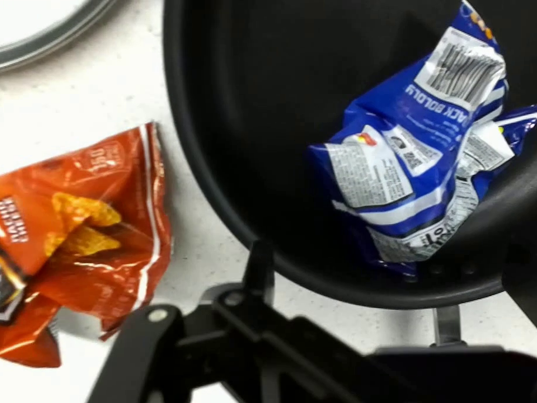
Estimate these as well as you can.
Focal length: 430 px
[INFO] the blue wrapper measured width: 121 millimeters
